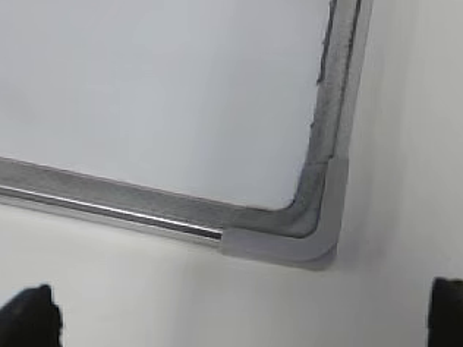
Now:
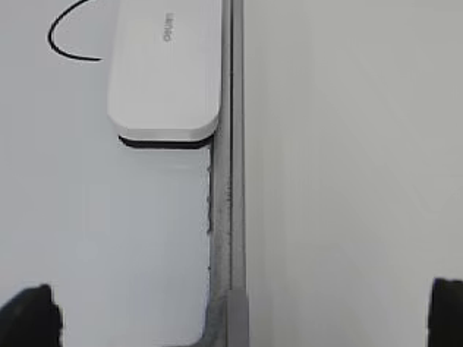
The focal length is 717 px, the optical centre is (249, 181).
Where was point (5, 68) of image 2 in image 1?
out of view
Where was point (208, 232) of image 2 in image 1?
[318, 81]
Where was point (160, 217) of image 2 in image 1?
[265, 52]
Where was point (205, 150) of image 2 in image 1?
out of view
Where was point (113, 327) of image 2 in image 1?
[196, 172]
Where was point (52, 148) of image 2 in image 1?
out of view
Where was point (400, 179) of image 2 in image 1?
out of view
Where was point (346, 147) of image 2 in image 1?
out of view
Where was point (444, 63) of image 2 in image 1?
out of view
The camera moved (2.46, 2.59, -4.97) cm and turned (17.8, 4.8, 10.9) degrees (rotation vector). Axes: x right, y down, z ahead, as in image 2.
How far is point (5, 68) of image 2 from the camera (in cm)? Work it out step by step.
Match in image 1: out of view, so can't triangulate
Estimated depth ≈ 42.8 cm
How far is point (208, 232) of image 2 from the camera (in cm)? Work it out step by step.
Match in image 1: (318, 81)
Lens distortion: small
With the camera's turn undone = (318, 81) rotated by (-17.8, -4.8, -10.9) degrees = (259, 299)
Shift in y = 299 - 232 = 67 px
Pixels from centre = 299 - 181 = 118 px
Depth = (focal length * move down - pixels from centre * move ahead) / shift = (717 * 2.59 - 118 * (-4.97)) / 67 = (1857.03 - (-586.46)) / 67 = 2443.49 / 67 = 36.5 cm
